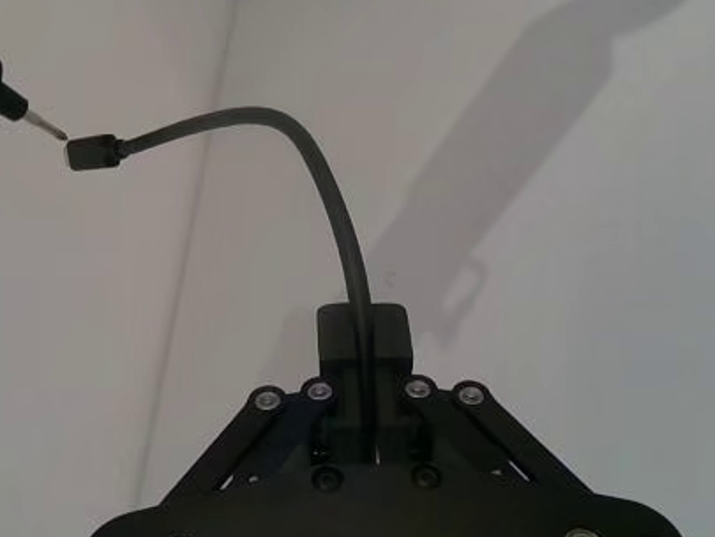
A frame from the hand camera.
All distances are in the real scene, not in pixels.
Question: dist pixel [659, 499] to pixel [249, 147]?
Answer: 502 millimetres

Question: Which is farther away in this picture, pixel [110, 94] or pixel [624, 364]?
Answer: pixel [110, 94]

Question: the depth at pixel [48, 98]?
Answer: 627 millimetres

